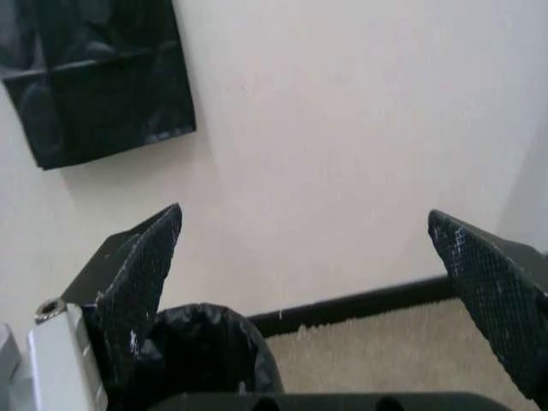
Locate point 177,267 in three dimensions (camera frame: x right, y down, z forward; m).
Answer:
(-0.212, 0.107, 0.637)

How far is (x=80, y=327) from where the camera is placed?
2.58 inches

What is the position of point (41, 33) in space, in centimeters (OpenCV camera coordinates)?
(-36.1, -20.3, 43.6)

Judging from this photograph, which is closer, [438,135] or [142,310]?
[142,310]

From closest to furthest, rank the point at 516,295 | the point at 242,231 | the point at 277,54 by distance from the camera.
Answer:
the point at 516,295 < the point at 277,54 < the point at 242,231

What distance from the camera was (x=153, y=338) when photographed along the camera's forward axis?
366 mm

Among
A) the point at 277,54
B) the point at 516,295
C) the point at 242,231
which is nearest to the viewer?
the point at 516,295

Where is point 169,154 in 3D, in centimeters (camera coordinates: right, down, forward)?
(-20.0, -7.6, 55.4)

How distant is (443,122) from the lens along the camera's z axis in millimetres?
543

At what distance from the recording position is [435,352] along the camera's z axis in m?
0.582

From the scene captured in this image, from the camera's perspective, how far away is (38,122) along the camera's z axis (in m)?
0.478

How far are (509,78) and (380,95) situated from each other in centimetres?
24.5

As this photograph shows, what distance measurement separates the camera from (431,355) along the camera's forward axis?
57.7 cm

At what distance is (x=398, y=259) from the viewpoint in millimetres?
642

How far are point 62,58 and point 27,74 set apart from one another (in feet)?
0.208

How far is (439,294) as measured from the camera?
671 mm

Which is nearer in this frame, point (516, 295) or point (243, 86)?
point (516, 295)

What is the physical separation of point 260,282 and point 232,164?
22.6cm

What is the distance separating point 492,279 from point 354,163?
504 mm

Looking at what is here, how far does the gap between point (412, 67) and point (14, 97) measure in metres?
0.703

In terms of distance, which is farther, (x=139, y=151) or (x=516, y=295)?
(x=139, y=151)

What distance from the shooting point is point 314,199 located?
0.591m

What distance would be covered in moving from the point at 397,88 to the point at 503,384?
1.506 feet
